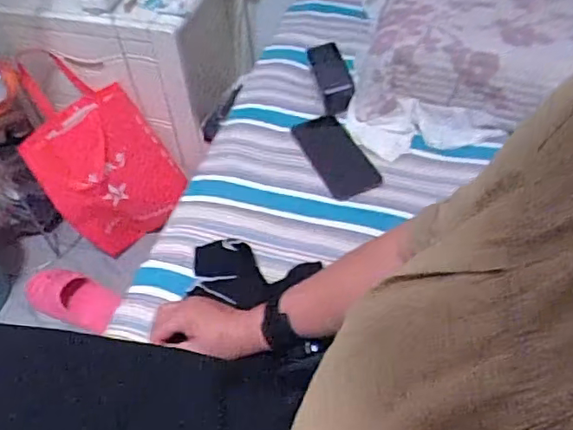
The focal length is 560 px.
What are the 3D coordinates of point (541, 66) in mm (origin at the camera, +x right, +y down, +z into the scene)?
(390, -228, 862)

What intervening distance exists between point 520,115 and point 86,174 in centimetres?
85.2

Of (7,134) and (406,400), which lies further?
(7,134)

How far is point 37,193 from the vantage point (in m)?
1.341

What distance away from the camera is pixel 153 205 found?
1326 mm

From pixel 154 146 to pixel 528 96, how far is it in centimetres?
78.2

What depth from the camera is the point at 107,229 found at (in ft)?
4.307

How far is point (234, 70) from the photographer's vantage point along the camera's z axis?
1.585m

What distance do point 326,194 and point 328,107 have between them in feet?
0.601

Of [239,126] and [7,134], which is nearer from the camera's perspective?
[239,126]

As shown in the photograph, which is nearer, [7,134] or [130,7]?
[130,7]

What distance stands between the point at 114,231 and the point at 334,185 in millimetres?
708

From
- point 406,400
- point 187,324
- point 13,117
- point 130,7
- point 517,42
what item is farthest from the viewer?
point 13,117

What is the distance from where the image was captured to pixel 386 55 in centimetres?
89.0

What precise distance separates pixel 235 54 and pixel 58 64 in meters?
0.475

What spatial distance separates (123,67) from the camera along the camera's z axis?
1300 millimetres

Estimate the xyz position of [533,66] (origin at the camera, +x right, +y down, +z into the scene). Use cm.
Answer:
(37.9, -22.8, 86.3)

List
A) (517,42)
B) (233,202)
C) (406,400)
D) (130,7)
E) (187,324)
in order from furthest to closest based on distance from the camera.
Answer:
(130,7), (517,42), (233,202), (187,324), (406,400)

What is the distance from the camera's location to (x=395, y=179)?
0.838 m

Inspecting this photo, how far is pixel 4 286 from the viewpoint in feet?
4.413

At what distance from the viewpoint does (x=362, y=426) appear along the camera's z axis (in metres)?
0.253

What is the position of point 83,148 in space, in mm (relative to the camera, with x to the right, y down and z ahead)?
(-419, -137, 1161)

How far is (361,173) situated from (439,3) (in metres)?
0.369
